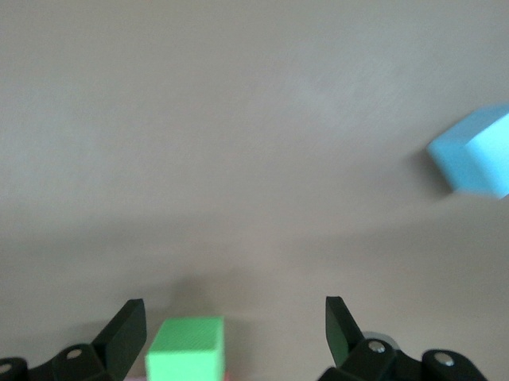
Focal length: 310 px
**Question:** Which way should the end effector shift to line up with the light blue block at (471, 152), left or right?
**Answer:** The light blue block at (471, 152)? right.

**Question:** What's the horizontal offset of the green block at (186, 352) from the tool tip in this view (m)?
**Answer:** Roughly 0.046 m to the left for the green block at (186, 352).

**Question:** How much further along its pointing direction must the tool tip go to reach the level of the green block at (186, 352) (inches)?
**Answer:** About 3.2 in along the axis.

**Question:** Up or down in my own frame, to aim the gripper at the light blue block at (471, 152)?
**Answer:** For pointing at the light blue block at (471, 152), the required vertical shift in the gripper frame is up.

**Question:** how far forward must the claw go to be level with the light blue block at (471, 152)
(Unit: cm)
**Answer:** Around 11.1 cm forward.

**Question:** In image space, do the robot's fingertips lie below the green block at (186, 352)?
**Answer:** No.

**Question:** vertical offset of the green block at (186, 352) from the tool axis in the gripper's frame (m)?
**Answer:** For the arm to point straight at the green block at (186, 352), its up/down shift in the tool frame is 0.084 m down.

